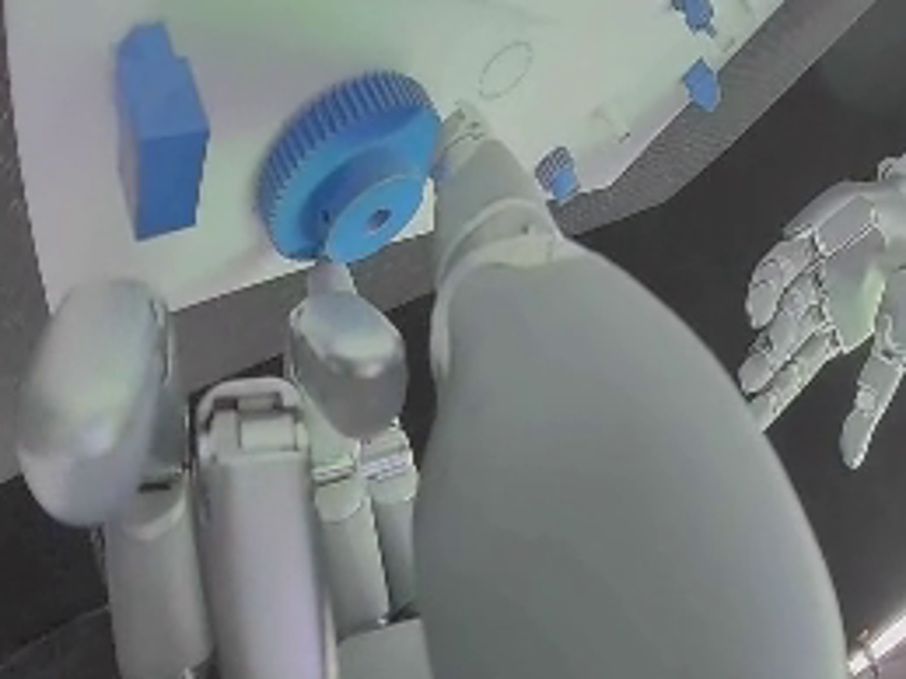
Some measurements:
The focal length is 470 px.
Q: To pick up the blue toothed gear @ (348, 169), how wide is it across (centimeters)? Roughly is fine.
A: 5 centimeters
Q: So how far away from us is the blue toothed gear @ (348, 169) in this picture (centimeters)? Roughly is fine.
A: 12 centimeters
